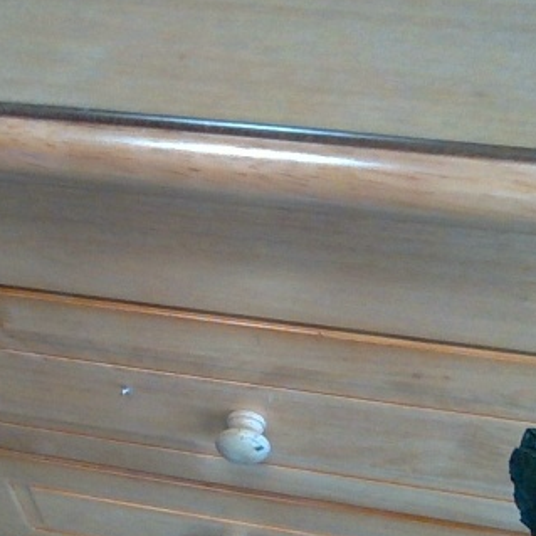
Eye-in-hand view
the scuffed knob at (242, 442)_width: 2.1 cm
